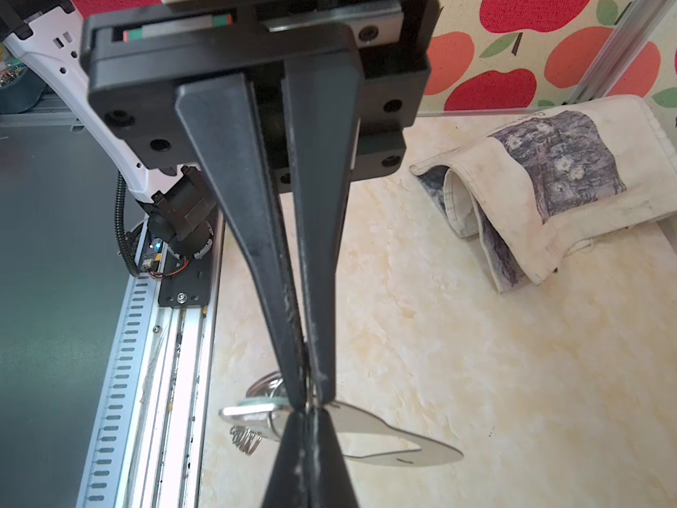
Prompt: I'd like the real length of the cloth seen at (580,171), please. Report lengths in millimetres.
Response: 350 mm

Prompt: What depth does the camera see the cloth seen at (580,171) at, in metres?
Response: 0.565 m

